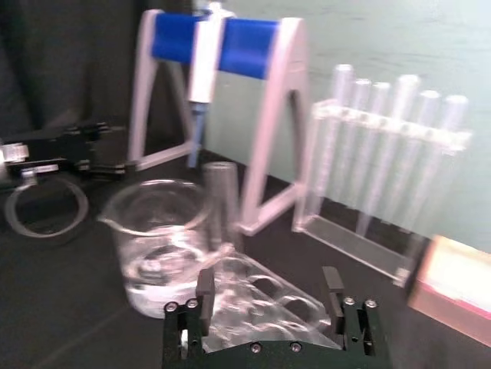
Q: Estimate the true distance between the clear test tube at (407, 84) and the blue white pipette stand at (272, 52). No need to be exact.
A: 15 cm.
